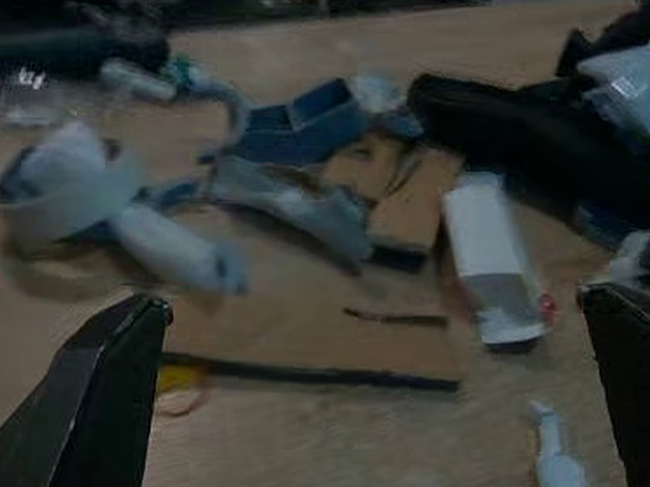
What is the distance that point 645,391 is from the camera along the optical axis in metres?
0.09

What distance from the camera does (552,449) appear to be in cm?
29.2

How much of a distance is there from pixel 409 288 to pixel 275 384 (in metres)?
0.10

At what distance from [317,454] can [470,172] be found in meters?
0.24

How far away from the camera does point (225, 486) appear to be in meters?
0.28

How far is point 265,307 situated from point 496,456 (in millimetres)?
122

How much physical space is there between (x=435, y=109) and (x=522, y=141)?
0.213 ft

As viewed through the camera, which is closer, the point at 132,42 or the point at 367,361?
the point at 367,361

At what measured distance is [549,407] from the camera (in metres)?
0.31

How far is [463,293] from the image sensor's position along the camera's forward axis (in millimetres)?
374

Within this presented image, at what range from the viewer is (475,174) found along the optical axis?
43.4 centimetres

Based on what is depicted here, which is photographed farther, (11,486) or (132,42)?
(132,42)

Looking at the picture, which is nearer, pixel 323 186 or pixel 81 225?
pixel 81 225

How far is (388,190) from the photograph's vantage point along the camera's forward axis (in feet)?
1.44

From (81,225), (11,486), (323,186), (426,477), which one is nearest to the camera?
(11,486)

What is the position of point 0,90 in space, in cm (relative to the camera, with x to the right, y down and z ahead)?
(-24.6, -11.6, 53.3)

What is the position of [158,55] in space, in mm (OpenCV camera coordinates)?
(-134, -152, 569)

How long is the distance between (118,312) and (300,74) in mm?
529

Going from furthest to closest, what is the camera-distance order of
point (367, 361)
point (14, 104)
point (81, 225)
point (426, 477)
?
point (14, 104)
point (81, 225)
point (367, 361)
point (426, 477)

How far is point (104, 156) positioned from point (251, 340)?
0.14m

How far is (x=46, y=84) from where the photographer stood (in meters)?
0.55

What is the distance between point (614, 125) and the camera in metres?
0.45

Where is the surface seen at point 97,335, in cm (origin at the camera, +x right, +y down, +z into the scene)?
(-2.9, 1.2, 9.0)
